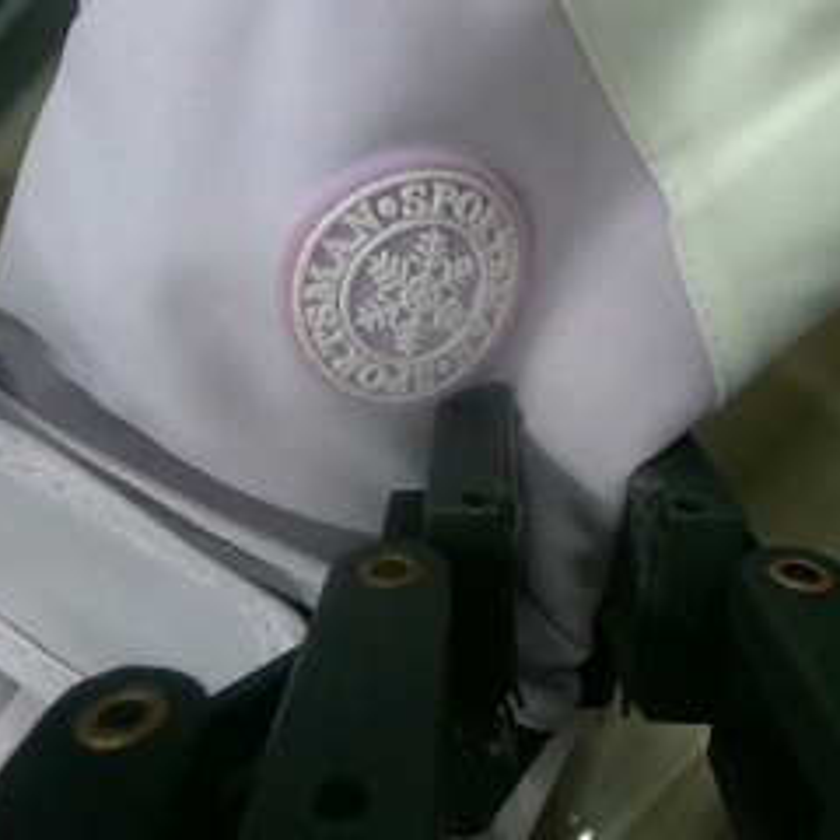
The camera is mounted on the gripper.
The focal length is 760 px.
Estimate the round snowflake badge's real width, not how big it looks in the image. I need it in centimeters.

2.5 cm

